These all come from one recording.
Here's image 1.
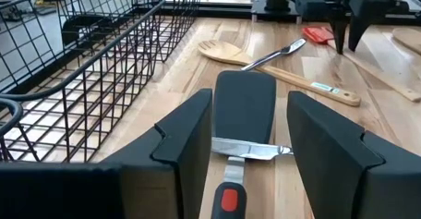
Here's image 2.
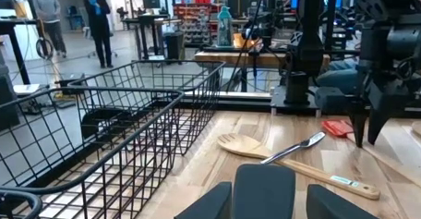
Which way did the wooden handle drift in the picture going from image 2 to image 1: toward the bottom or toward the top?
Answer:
Toward the top.
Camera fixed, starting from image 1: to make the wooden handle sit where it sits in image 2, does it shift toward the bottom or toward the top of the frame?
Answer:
Toward the bottom.
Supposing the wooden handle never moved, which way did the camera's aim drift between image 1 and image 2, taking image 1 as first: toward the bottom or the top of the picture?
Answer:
The top.
